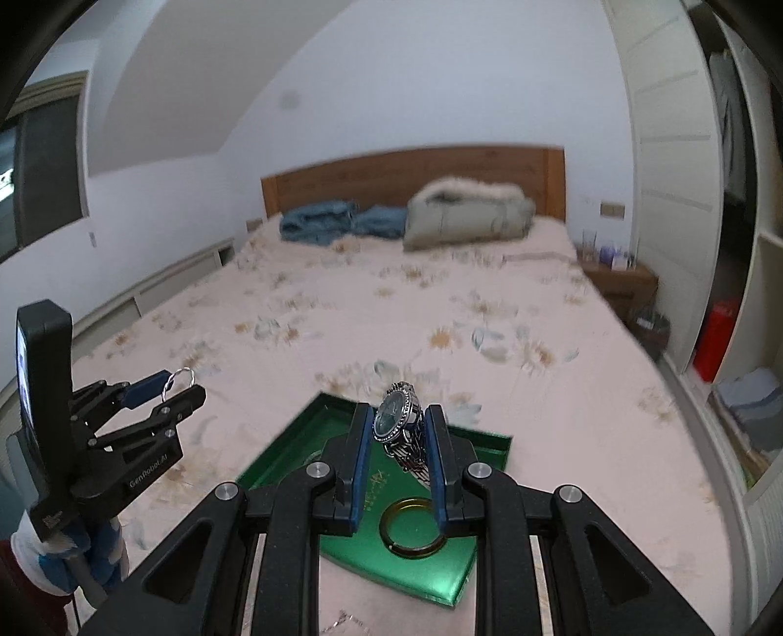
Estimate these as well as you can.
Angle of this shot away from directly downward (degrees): 64
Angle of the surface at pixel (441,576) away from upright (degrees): 88
